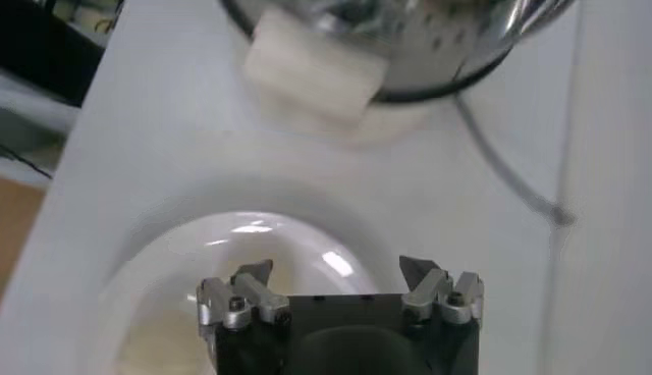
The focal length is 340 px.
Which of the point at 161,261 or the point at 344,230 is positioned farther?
the point at 344,230

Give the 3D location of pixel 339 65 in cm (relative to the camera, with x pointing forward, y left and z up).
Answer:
(20.7, -0.7, 7.9)

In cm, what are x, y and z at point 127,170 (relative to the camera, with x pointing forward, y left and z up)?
(36.8, 22.1, 2.5)

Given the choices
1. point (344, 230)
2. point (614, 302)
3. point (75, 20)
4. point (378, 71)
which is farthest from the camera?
point (75, 20)

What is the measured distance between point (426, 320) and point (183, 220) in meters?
0.30

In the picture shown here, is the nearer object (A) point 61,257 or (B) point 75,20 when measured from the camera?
(A) point 61,257

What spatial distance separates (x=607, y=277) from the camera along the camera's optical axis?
1.450 feet

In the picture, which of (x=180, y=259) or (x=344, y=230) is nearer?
(x=180, y=259)

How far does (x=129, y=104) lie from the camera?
37.8 cm

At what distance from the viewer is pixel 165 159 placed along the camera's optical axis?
0.38 metres

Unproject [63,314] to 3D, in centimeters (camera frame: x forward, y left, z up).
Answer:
(33.7, 26.8, -12.2)

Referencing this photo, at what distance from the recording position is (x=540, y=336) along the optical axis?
414mm

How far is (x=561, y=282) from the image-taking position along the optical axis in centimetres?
43.0

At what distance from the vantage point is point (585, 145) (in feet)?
1.53

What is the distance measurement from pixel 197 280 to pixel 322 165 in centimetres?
18.9

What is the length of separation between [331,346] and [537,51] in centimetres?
53.3

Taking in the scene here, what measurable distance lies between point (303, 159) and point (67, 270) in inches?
10.79

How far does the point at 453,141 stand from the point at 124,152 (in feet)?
1.30

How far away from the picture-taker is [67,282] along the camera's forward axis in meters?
0.34

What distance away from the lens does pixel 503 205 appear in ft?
1.43

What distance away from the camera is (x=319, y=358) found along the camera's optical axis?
0.12 m

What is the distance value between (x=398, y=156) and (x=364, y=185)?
0.06 m

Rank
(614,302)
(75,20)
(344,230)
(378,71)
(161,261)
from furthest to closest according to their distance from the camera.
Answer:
(75,20)
(614,302)
(344,230)
(161,261)
(378,71)
